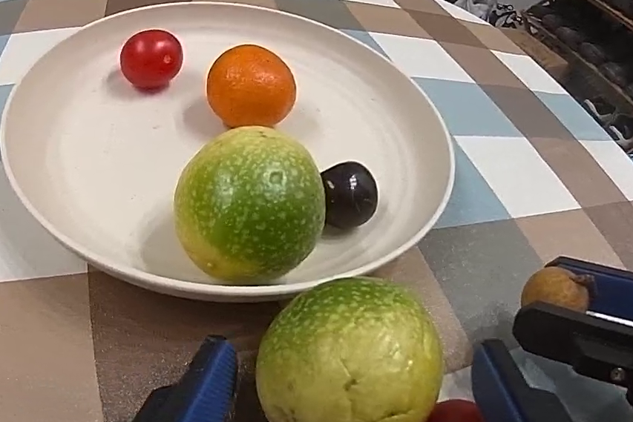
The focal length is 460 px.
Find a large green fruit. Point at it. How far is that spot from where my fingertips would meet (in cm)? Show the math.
Where the fingertips would meet: at (352, 344), depth ≈ 13.1 cm
Large green fruit: at (351, 362), depth ≈ 9.8 cm
Forward = object depth − fingertip depth = 9.8 − 13.1 = -3.3 cm
Right of the fingertips ≈ 0.0 cm
Down from the fingertips ≈ -0.5 cm
Distance = √(forward² + right² + down²) = √((-3.3)² + 0.0² + (-0.5)²) = 3.3 cm
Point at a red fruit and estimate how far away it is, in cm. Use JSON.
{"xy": [153, 57], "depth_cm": 18.9}
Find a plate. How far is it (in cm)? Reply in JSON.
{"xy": [96, 154], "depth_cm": 16.9}
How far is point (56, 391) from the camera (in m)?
0.109
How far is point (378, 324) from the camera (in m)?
0.103
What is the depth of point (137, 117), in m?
0.191
